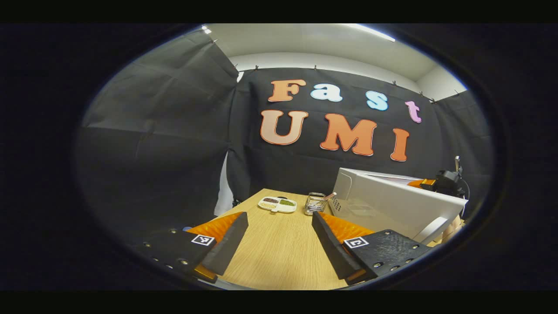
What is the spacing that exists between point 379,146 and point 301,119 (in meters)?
0.568

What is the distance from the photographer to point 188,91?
0.601 meters

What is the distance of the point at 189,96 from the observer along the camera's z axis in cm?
62.6

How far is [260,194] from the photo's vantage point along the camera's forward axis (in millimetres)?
735

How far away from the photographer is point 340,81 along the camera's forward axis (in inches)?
33.13

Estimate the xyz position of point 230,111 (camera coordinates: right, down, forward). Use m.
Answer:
(-0.392, -0.443, 1.024)

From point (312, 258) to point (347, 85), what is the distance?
1.169 metres

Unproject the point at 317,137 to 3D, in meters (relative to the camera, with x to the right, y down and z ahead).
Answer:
(0.251, -0.163, 0.863)

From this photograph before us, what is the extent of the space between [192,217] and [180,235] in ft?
3.227

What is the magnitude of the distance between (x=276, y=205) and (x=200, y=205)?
64.4 cm

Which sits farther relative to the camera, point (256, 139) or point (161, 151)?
point (256, 139)

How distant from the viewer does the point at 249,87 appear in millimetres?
1021

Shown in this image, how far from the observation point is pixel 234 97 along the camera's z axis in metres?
1.027

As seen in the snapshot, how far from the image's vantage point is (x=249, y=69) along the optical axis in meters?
1.071

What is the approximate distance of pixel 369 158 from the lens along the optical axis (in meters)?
0.771

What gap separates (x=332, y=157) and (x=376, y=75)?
0.998m

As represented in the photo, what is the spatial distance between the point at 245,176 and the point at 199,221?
55.9cm

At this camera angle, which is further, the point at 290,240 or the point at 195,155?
the point at 195,155

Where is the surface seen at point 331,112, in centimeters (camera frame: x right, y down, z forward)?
(36.1, -36.6, 84.5)

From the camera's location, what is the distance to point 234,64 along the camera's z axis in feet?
3.560

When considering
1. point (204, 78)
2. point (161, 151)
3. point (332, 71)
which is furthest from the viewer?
point (332, 71)

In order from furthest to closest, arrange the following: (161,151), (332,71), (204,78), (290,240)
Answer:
1. (332,71)
2. (204,78)
3. (161,151)
4. (290,240)

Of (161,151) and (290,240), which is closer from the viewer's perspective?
(290,240)
